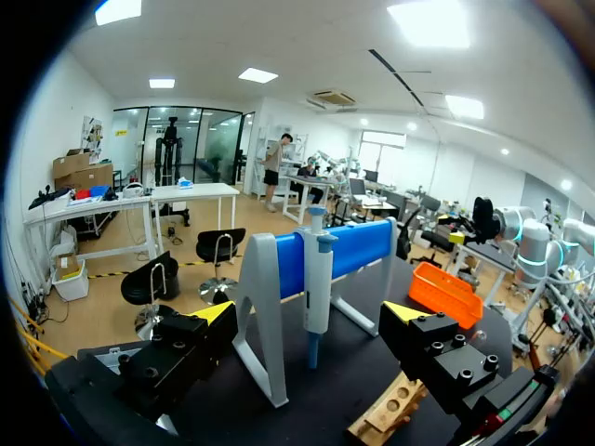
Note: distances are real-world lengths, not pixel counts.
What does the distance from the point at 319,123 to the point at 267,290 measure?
18.695 ft

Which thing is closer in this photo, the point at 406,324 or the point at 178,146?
the point at 406,324

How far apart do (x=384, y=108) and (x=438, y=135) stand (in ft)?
5.156

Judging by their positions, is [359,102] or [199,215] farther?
[359,102]

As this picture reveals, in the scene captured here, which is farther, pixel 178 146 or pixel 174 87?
pixel 174 87

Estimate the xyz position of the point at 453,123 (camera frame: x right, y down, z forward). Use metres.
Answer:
(2.729, -2.055, 2.506)

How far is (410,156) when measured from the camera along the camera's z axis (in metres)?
4.713

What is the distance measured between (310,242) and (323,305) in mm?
72

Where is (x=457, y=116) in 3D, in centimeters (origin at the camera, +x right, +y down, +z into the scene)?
(272.3, -210.6, 231.3)

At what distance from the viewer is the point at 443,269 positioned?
245.4cm

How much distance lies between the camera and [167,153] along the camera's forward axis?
2.099 metres

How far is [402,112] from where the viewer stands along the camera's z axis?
10.608 ft

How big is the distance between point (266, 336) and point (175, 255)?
216.3 cm

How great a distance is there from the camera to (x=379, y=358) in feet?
1.138

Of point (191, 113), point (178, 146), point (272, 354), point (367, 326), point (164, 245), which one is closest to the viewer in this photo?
point (272, 354)

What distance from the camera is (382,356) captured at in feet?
1.154

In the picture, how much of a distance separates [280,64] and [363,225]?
3295 mm

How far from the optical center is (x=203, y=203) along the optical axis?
11.804 ft

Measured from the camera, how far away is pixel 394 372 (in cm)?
30.9

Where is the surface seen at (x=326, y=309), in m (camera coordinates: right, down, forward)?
(0.022, 0.087, 0.210)

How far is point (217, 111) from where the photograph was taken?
4367 mm

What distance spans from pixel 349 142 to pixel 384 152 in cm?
126.8

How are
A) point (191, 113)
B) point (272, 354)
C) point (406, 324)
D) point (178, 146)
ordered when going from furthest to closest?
1. point (191, 113)
2. point (178, 146)
3. point (272, 354)
4. point (406, 324)
